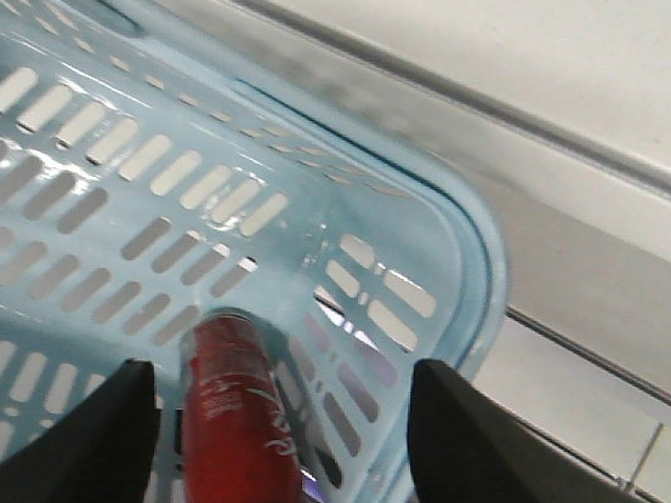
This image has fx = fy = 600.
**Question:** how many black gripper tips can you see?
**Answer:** two

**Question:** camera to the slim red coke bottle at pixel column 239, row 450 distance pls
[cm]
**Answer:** Somewhere near 25.8 cm.

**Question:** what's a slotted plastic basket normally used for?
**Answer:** It's used for holding and organizing small items.

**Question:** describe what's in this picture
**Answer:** A glossy dark red object sits in a light blue slotted plastic basket against a pale surface, with two black gripper tips at the bottom of the view.

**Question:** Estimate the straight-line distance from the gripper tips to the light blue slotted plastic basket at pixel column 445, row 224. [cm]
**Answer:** Distance is 10.7 cm.

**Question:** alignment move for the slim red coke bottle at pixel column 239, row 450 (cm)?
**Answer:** Move the gripper 1.7 cm to the left and 10.0 cm down.

